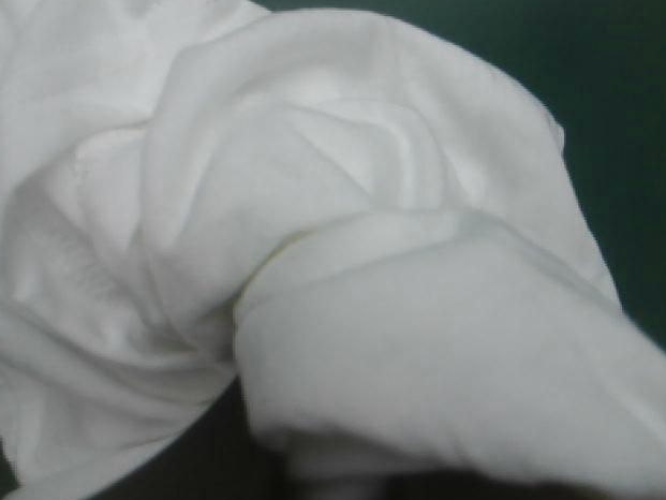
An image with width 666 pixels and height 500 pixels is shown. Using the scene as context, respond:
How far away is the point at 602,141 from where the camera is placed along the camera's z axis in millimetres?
176

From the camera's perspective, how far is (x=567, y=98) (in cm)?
17.2

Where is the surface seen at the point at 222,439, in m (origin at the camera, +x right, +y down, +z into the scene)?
(-0.015, 0.026, 0.074)

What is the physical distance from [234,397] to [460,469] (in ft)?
0.119

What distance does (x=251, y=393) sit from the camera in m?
0.088

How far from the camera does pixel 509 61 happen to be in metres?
0.167

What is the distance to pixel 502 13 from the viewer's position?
6.53 inches

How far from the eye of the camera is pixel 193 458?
69 millimetres

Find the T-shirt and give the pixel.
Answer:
[314, 205]

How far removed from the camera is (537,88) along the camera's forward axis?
0.170m

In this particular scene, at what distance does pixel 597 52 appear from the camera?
0.173 metres

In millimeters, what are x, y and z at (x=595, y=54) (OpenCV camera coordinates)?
(86, -65, 173)
